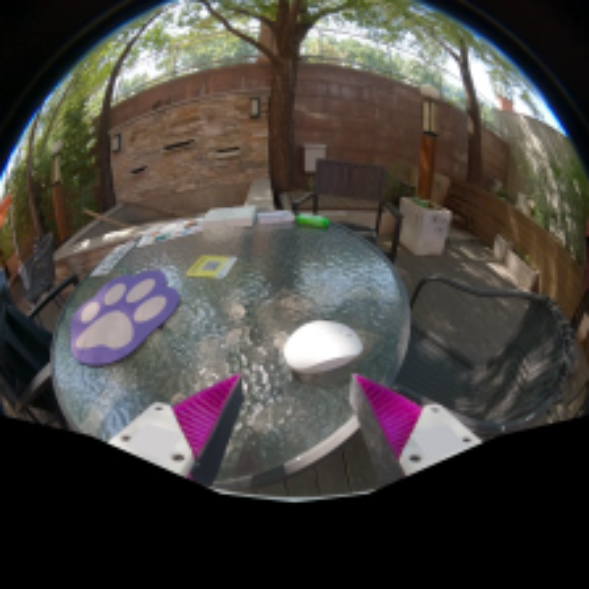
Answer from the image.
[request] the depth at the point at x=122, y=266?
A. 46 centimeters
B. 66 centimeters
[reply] A
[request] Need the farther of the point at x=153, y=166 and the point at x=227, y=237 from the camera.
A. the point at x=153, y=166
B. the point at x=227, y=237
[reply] A
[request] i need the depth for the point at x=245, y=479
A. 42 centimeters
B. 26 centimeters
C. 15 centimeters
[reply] C
